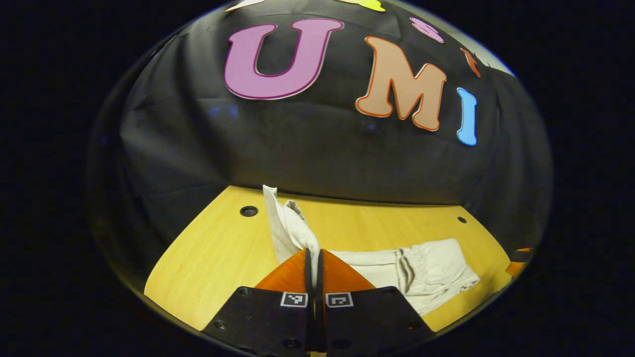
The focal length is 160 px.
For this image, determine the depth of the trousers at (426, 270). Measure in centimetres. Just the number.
25.0
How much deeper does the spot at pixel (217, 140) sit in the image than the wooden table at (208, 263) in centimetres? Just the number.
15.2
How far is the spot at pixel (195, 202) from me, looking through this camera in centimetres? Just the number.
47.4
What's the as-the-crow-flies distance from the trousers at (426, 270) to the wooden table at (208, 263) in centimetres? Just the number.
49.4
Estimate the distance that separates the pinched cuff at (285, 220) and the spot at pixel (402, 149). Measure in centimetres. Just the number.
42.3
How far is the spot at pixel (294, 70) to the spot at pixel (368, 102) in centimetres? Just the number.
20.4
